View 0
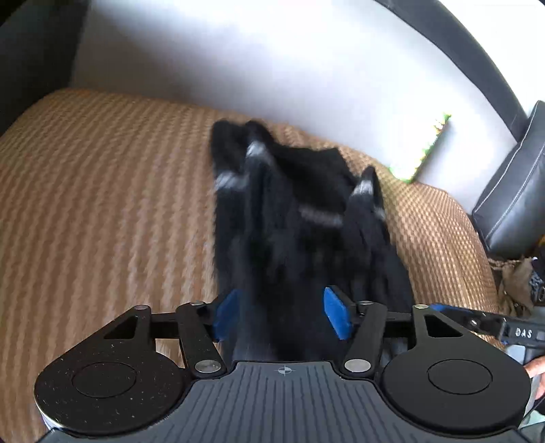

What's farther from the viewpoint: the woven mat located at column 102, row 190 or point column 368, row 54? Point column 368, row 54.
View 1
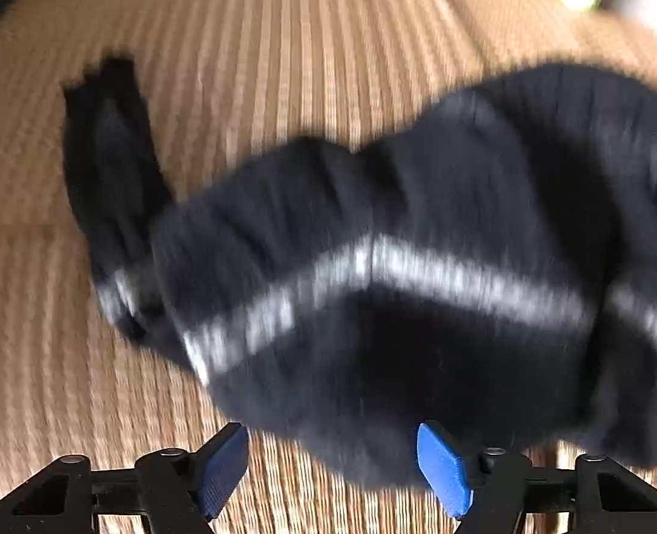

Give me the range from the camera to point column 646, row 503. 0.064 metres.
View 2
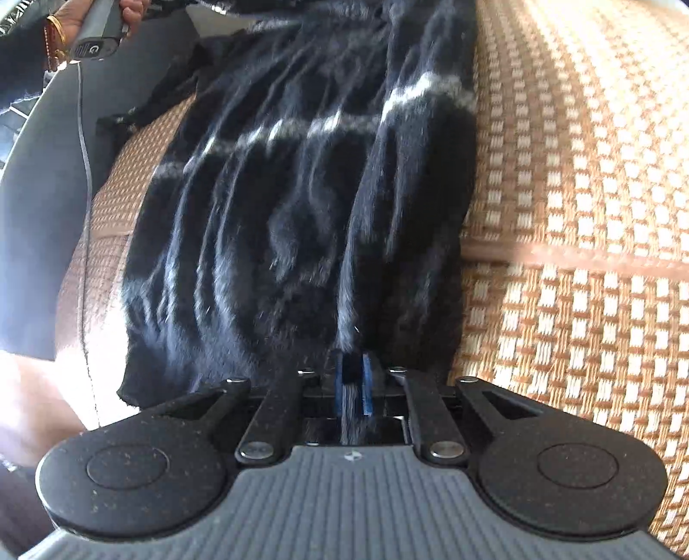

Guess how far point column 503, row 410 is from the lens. 0.074 metres.
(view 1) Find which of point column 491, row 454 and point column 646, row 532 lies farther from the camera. Point column 491, row 454.
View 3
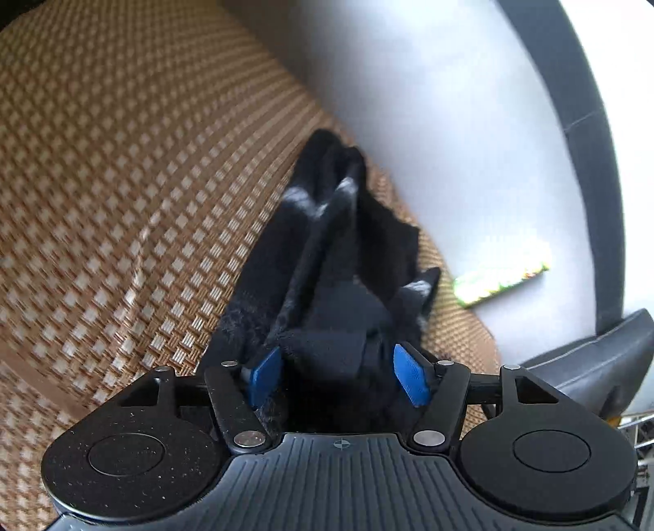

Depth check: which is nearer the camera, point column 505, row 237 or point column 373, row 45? Point column 373, row 45.
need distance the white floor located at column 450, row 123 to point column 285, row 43 0.304 metres.
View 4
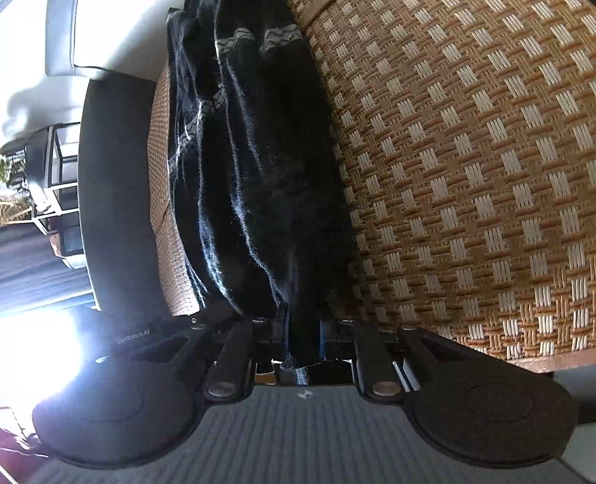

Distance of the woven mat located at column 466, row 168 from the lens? 0.105 metres.
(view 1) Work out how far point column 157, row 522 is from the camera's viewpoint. 0.065 metres.
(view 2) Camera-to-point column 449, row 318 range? 0.159 metres.
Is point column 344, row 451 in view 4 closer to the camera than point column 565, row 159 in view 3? Yep.
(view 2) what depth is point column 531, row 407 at 0.067 metres.
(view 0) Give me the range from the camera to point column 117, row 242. 0.233 metres.
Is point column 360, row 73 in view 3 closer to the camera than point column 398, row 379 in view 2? Nope.
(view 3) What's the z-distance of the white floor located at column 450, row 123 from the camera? 0.440 metres.
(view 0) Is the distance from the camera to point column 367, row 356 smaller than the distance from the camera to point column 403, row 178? Yep.
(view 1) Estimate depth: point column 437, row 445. 0.108 metres.
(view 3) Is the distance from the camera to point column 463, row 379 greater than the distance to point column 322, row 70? Nope.
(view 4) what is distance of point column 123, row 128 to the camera 0.643 metres.
